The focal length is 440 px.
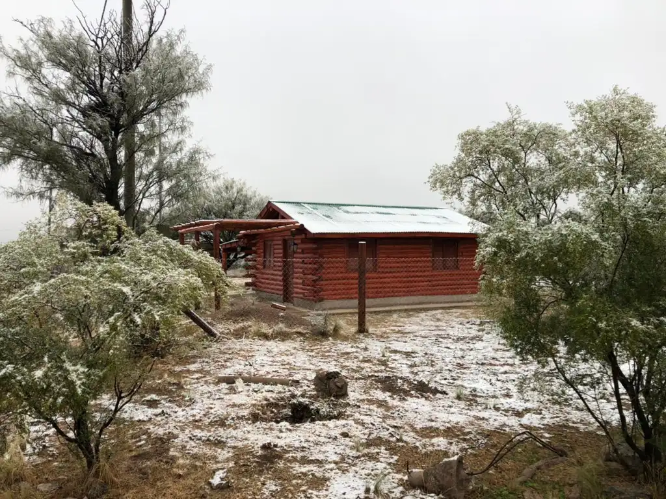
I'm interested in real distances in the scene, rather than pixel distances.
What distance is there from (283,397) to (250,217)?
1172 inches

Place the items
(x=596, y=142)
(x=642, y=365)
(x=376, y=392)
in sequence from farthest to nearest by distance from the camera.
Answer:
(x=596, y=142), (x=376, y=392), (x=642, y=365)

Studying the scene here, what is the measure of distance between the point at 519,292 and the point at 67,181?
16440 mm

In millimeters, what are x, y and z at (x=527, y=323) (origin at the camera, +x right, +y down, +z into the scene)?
(1598, 608, 3584)

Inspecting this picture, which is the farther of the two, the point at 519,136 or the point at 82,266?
the point at 519,136

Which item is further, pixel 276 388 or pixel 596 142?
pixel 596 142

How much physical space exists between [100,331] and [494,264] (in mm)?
3112

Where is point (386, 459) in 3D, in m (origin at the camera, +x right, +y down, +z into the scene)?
(0.48, 1.92, 3.97)

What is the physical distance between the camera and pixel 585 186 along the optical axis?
4203mm

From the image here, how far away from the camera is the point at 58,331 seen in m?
3.37

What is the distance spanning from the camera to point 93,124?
50.2 ft

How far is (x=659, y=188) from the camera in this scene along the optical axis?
11.1 ft

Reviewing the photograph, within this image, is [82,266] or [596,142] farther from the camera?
[596,142]

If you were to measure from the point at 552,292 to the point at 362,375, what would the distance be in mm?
3750

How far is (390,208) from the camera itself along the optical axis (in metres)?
19.5

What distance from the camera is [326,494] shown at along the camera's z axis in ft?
11.2

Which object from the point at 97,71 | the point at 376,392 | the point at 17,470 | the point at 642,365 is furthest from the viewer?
the point at 97,71

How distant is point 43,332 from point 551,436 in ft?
15.6

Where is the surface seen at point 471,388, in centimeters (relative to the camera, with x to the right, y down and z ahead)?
(194, 195, 610)

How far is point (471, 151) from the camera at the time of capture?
17531mm

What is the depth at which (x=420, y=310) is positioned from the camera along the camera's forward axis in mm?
14773

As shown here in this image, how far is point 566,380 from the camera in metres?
3.62

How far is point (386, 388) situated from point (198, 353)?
12.2ft
